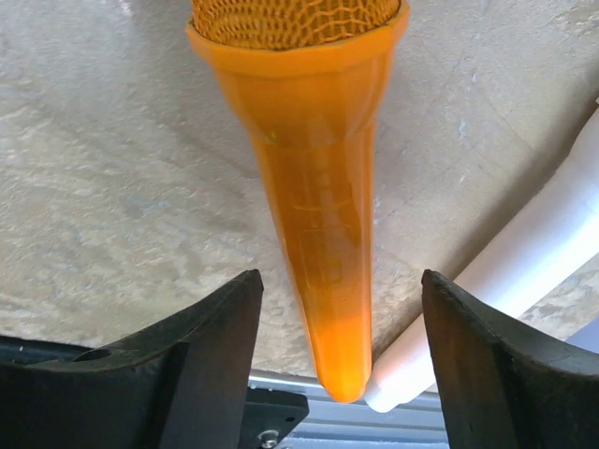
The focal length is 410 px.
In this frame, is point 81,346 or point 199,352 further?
point 81,346

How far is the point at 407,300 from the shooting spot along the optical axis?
0.218m

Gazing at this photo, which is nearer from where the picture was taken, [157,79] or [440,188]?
[157,79]

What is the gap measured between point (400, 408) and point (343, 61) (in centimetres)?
29.1

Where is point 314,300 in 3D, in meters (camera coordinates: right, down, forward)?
(0.006, 0.027, 0.144)

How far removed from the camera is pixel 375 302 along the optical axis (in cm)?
21.5

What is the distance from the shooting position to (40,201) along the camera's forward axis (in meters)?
0.148

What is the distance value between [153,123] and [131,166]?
19 mm

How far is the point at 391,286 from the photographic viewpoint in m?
0.208

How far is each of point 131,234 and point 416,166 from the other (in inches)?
4.47

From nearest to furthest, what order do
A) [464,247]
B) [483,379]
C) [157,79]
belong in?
[483,379] < [157,79] < [464,247]

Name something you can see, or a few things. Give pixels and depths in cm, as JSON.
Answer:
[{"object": "orange mic", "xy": [319, 168], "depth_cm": 9.9}, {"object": "white mic", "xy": [586, 196], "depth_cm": 14.1}]

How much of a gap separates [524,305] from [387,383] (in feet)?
0.298

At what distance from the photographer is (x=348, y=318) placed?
15.3 cm

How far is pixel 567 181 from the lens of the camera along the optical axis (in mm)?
147

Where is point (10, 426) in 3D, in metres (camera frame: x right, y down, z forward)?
(-0.029, 0.020, 0.044)

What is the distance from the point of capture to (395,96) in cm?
13.9

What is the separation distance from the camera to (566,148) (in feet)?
0.536
